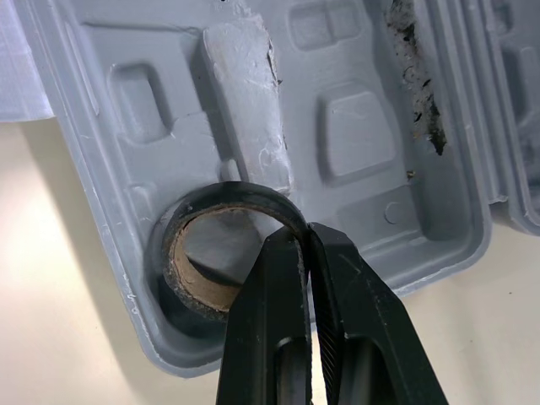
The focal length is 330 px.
How far from point (152,121) is the tape roll at pixel (226,194)?
Answer: roughly 1.2 inches
How far from point (296,32) is point (145,266)?
Answer: roughly 3.2 inches
How far from point (104,237) is point (65,138)?
Answer: roughly 1.0 inches
How far from point (239,84) is point (197,64)?
Answer: roughly 0.5 inches
Tell me if point (104,237) is nearer to the camera than 4.2 inches. Answer yes or no.
Answer: Yes
At what distance from the camera does the tape roll at pixel (226,194) appear?
Answer: It's 3.5 inches away.
How far off is point (239,84) from whoever took this picture?
Answer: About 3.6 inches.
